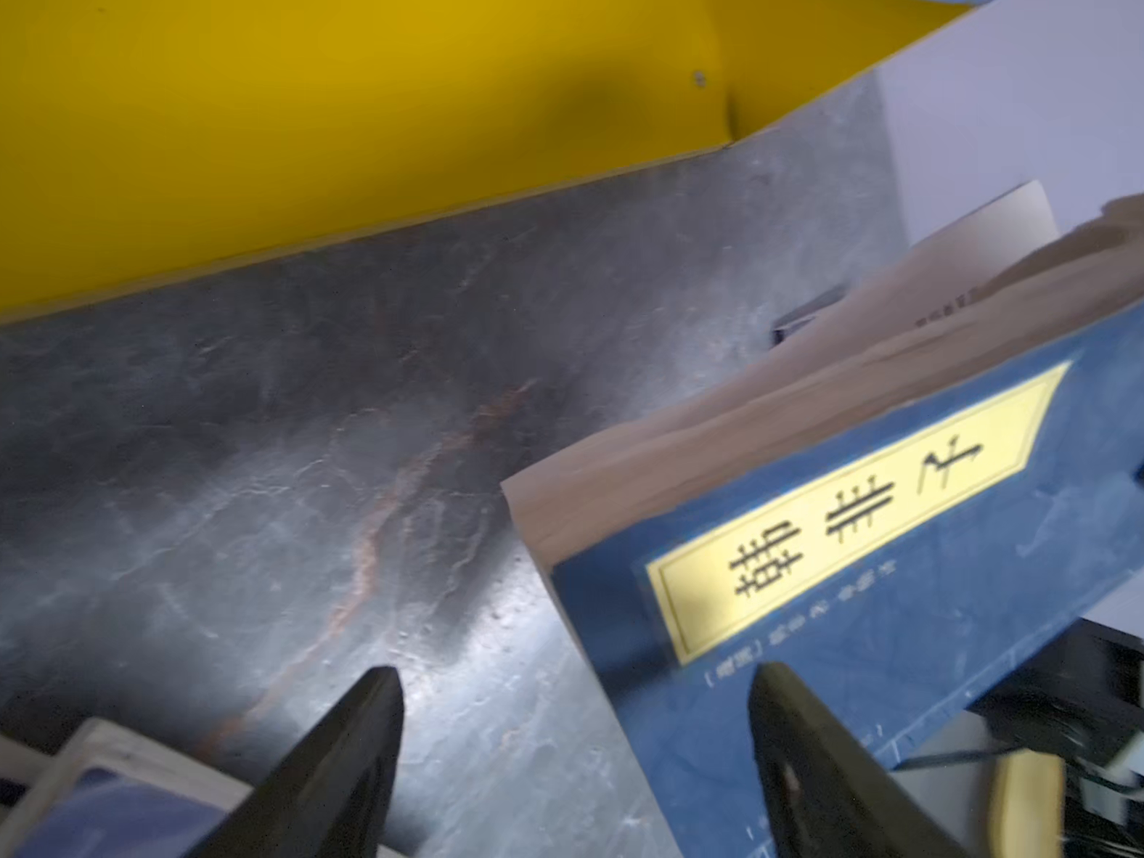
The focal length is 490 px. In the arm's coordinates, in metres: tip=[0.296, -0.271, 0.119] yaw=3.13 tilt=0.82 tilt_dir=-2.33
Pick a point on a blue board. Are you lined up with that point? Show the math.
Blue board: pixel (968, 590)
Where the gripper would land if lowered vertically: (388, 590)
Error right in the picture ≈ 0.111 m
Error up in the picture ≈ 0.010 m
Picture right, in the arm's axes = (cos(yaw), sin(yaw)) = (cos(3.13), sin(3.13)) = (-1.000, 0.012)
Picture up, in the arm's axes = (-sin(yaw), cos(yaw)) = (-0.012, -1.000)
Move = error right × picture right + error up × picture up = 0.111 × (-1.000, 0.012) + 0.010 × (-0.012, -1.000) = (-0.111, -0.009) m
New position = tip + move = (0.296, -0.271) + (-0.111, -0.009) = (0.185, -0.280) m
Distance to move = √((-0.111)² + (-0.009)²) = 0.111 m
Lined up (within 0.02 m)? 0.111 ≥ 0.02, so no
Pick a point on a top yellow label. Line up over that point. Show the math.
Top yellow label: pixel (721, 581)
Where the gripper would land if lowered vertically: (388, 590)
Error right in the picture ≈ 0.027 m
Error up in the picture ≈ 0.020 m
Picture right, in the arm's axes = (cos(yaw), sin(yaw)) = (cos(3.13), sin(3.13)) = (-1.000, 0.012)
Picture up, in the arm's axes = (-sin(yaw), cos(yaw)) = (-0.012, -1.000)
Move = error right × picture right + error up × picture up = 0.027 × (-1.000, 0.012) + 0.020 × (-0.012, -1.000) = (-0.027, -0.020) m
New position = tip + move = (0.296, -0.271) + (-0.027, -0.020) = (0.269, -0.291) m
Distance to move = √((-0.027)² + (-0.020)²) = 0.034 m
Lined up before moving (within 0.02 m)? 0.034 ≥ 0.02, so no
